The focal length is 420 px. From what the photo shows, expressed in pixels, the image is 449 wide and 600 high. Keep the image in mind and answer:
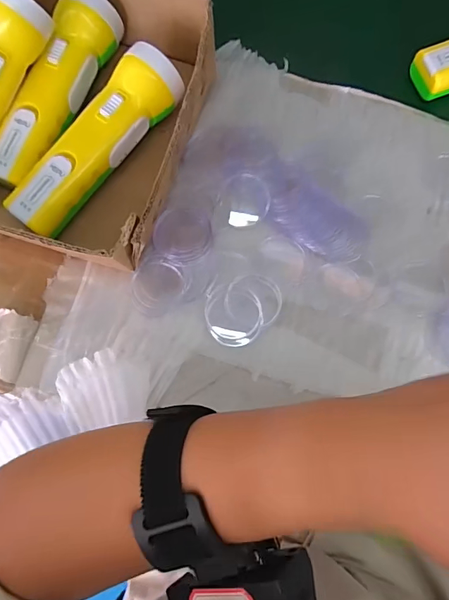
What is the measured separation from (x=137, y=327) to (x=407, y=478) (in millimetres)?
228

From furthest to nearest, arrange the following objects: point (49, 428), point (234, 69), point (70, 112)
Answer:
point (234, 69) > point (70, 112) > point (49, 428)

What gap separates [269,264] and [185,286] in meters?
0.071

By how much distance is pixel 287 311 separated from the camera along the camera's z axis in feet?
1.106

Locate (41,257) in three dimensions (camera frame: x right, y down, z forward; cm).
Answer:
(-15.0, -3.5, 34.5)

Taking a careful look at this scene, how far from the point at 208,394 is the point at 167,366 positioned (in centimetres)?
3.8

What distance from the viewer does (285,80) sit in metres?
0.390

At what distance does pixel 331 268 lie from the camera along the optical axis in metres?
0.347

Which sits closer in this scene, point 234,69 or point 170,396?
point 170,396

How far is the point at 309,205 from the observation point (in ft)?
1.158

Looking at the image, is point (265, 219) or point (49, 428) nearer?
point (49, 428)

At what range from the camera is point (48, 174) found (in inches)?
12.33

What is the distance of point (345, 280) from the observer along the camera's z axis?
1.135 ft

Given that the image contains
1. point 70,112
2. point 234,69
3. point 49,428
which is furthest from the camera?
point 234,69

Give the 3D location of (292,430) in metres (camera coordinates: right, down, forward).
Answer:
(0.027, 0.051, 0.165)

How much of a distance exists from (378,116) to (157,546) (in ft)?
1.235

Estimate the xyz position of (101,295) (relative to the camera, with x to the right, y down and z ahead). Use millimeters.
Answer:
(-98, -4, 334)

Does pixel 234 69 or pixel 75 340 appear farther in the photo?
pixel 234 69

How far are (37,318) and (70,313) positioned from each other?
25mm

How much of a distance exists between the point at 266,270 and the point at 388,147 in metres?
0.157

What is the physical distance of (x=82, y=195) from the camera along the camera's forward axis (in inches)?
12.83

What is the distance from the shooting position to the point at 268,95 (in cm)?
38.2

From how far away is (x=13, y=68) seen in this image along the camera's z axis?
0.316 m
